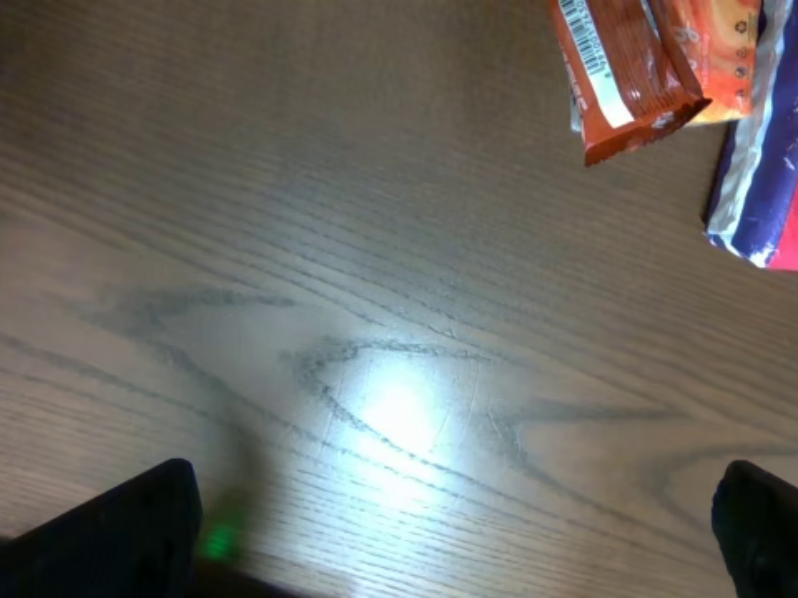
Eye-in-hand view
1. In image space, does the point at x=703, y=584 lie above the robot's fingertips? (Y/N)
N.
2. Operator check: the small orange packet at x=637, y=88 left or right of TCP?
With the gripper as reference, the small orange packet at x=637, y=88 sits to the right.
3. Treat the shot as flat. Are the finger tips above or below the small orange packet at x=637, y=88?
The finger tips appear below the small orange packet at x=637, y=88 in the shot.
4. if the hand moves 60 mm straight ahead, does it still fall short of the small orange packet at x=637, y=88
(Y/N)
Y
